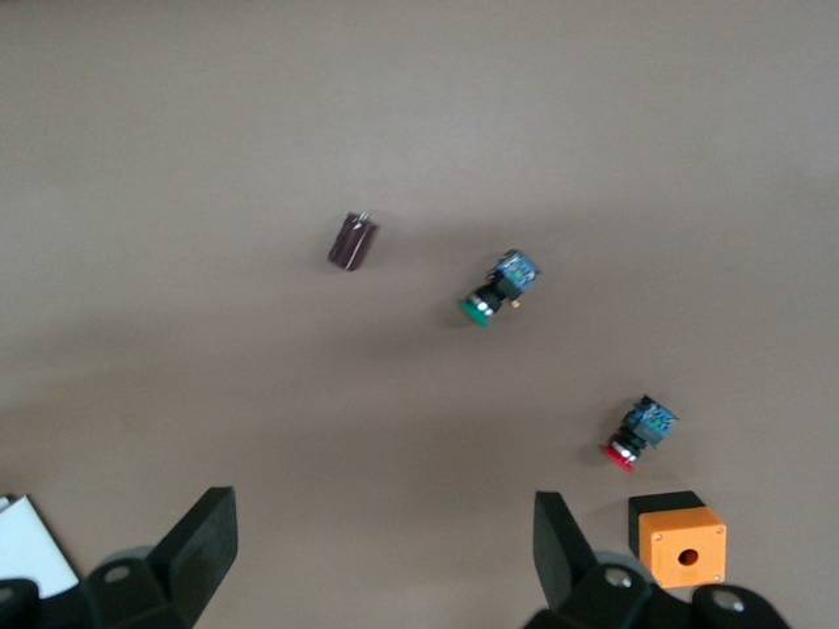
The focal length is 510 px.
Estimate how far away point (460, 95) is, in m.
0.477
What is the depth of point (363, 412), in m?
0.553
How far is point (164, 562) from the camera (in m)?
0.114
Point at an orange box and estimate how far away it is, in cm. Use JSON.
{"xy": [681, 548], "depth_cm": 52.1}
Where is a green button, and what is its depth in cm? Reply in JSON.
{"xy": [498, 287], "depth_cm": 49.6}
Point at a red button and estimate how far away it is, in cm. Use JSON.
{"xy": [637, 435], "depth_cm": 53.5}
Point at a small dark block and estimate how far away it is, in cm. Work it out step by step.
Location: (350, 240)
Edge pixels: (341, 269), (366, 214)
Size in the image = sqrt((366 - 341)**2 + (269 - 214)**2) = 60 px
Physical size ~ 5.8 cm
Depth = focal length * physical size / size in the image = 510 * 5.8 / 60 = 49.3 cm
